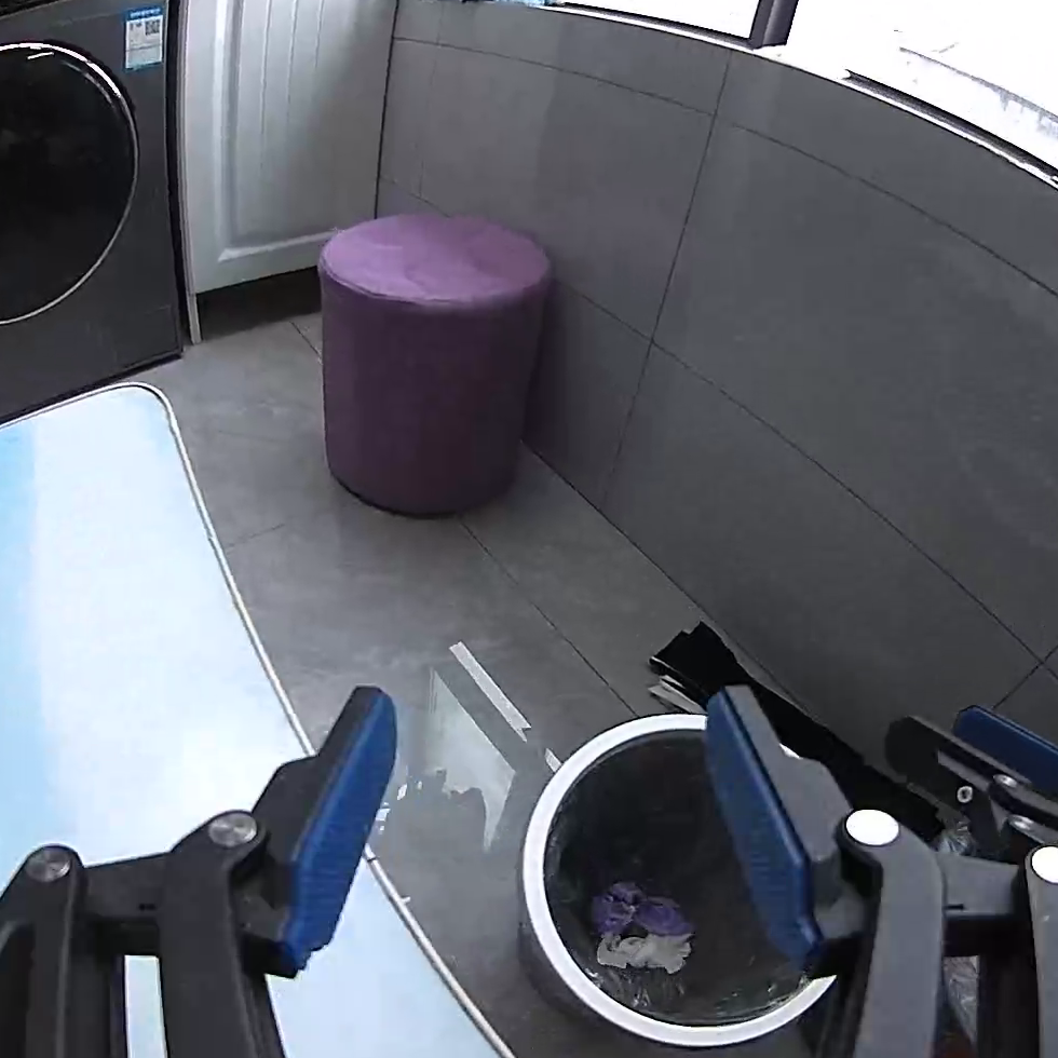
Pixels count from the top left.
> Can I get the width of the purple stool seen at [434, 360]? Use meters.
approximately 0.290 meters
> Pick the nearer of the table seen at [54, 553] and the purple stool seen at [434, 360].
the table
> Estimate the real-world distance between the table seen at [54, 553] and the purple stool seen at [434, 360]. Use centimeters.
approximately 57.2 centimeters
